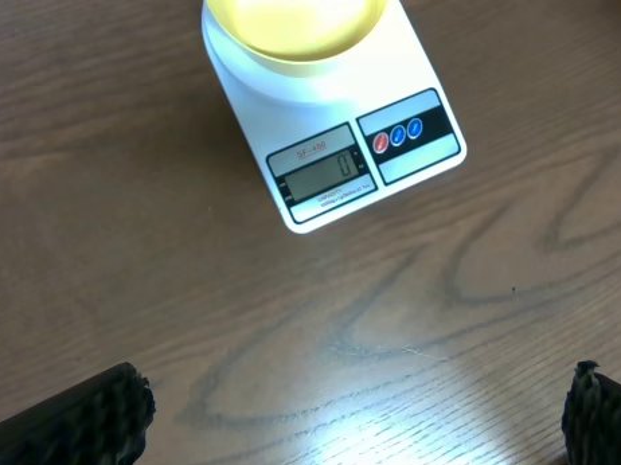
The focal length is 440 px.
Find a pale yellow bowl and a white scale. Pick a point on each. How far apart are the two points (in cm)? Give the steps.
Pale yellow bowl: at (295, 34), depth: about 30.8 cm
White scale: at (351, 129), depth: about 32.6 cm
Offset in the image plane: about 7.5 cm
Depth offset = 32.6 - 30.8 = 1.8 cm
Distance = sqrt(offset in the image plane^2 + depth offset^2) = sqrt(7.5^2 + 1.8^2) = 7.7 cm
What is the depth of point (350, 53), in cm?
27.1
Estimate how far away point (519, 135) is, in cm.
36.2
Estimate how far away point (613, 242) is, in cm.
36.0
